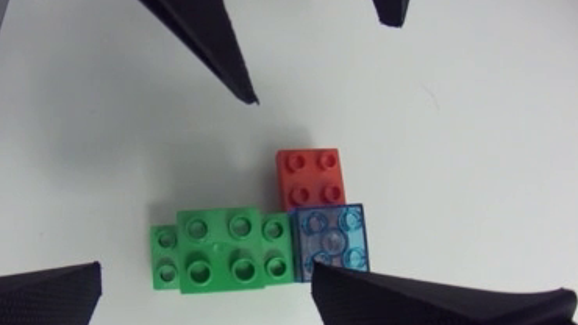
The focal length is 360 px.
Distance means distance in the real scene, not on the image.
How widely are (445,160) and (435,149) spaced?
11 mm

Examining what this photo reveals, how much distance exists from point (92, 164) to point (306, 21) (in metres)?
0.171

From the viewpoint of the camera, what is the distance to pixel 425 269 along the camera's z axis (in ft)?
0.668

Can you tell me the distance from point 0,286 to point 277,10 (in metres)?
0.234

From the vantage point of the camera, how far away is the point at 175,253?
154mm

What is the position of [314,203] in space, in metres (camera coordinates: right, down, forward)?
(0.013, 0.019, 0.169)

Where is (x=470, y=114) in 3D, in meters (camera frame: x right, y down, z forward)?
(0.142, -0.037, 0.248)

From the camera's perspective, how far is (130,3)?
21.7 cm

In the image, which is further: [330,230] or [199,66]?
[199,66]

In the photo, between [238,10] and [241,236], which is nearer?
[241,236]

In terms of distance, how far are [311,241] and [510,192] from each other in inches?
7.40

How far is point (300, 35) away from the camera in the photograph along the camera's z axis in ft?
0.768

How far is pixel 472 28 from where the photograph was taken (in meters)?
0.282

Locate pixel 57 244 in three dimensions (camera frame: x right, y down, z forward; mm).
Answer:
(-125, 45, 161)

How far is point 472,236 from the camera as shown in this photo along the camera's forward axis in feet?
0.717

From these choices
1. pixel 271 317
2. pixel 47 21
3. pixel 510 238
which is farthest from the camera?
pixel 510 238

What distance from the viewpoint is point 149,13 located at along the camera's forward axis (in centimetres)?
21.7

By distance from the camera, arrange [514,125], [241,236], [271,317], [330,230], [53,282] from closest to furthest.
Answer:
1. [53,282]
2. [241,236]
3. [330,230]
4. [271,317]
5. [514,125]

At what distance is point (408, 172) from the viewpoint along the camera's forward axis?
0.721 ft

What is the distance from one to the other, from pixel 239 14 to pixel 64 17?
0.127 meters

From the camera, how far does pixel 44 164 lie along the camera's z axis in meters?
0.172

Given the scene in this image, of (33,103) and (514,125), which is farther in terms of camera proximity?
(514,125)

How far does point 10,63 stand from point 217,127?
6.24 inches
